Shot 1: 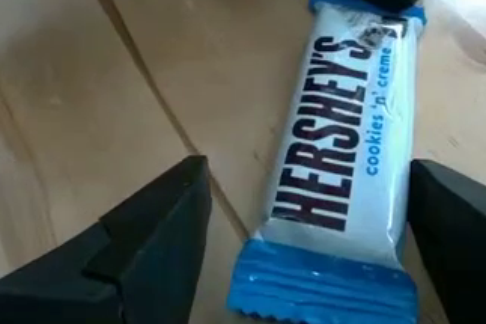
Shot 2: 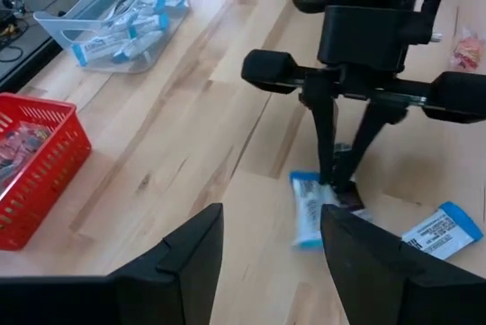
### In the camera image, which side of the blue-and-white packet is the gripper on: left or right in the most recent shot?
left

